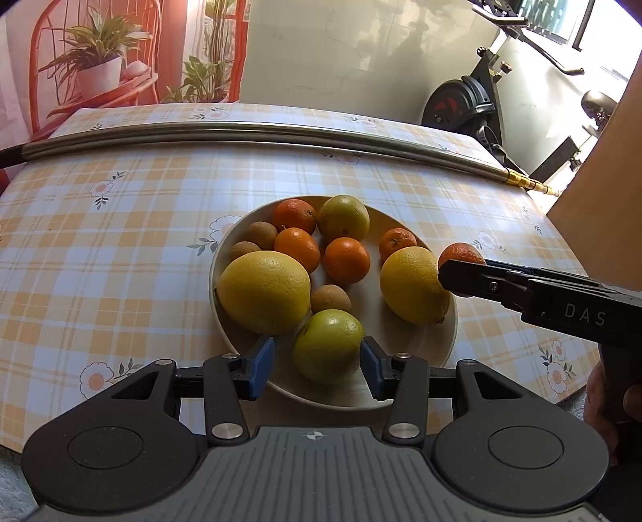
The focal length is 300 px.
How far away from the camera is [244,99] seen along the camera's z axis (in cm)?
124.8

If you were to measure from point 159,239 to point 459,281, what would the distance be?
0.24 m

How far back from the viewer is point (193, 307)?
21.4 centimetres

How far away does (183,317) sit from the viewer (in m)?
0.21

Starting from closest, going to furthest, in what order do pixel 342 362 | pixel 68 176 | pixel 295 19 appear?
pixel 342 362, pixel 68 176, pixel 295 19

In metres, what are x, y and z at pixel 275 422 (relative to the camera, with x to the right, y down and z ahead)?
(-0.026, 0.097, 0.175)

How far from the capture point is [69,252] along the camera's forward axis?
21.4 cm

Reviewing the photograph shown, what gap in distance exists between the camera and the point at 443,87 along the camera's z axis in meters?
1.17

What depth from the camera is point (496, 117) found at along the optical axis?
0.91 m

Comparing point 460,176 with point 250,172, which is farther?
point 460,176

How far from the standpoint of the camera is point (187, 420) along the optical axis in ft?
0.53

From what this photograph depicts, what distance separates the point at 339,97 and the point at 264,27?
1.756 ft

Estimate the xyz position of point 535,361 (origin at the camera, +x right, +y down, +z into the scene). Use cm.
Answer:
(22.8, 9.3, 23.9)

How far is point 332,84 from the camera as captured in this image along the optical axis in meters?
1.28

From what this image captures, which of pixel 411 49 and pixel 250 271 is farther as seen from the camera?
pixel 411 49

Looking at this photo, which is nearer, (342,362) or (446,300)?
(342,362)

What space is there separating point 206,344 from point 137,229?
5.49 inches

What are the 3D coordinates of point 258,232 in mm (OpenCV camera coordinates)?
(-45, -31, 235)

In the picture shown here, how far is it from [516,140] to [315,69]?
1010mm

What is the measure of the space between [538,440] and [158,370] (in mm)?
109

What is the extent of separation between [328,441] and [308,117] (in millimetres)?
508

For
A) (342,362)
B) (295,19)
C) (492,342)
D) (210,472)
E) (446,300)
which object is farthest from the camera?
(295,19)

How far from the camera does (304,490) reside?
1.73 inches
